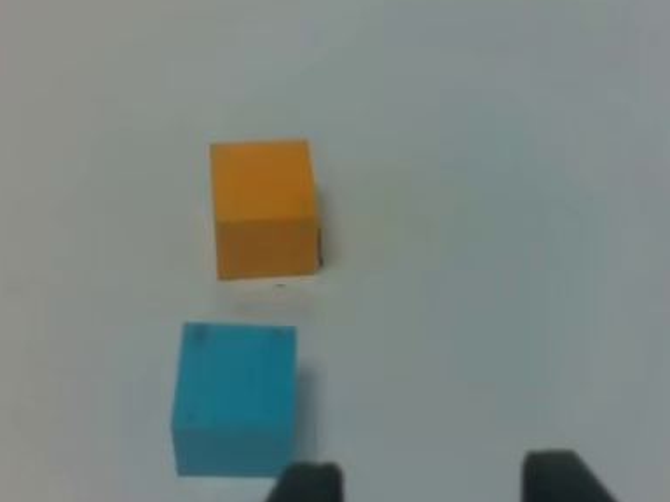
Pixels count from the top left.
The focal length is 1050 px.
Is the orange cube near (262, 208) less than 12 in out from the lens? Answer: No.
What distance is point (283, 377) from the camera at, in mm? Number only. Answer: 365
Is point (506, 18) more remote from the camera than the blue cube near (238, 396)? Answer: Yes.
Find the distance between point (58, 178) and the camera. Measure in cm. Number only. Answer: 46.3
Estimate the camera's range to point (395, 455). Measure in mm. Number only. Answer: 385
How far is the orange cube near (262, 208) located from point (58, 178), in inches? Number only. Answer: 4.3
